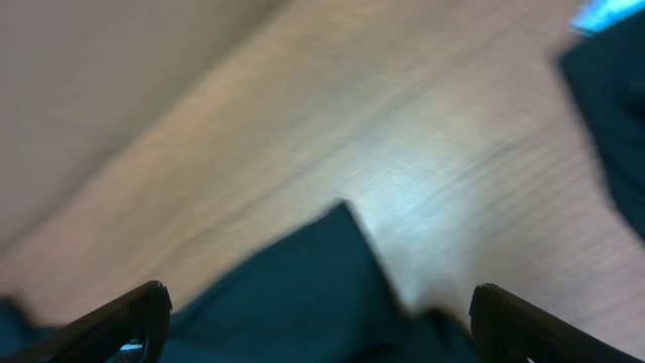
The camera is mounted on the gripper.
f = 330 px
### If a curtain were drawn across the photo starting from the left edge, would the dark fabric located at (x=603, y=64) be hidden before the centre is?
no

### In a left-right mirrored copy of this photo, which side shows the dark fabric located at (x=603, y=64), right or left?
left

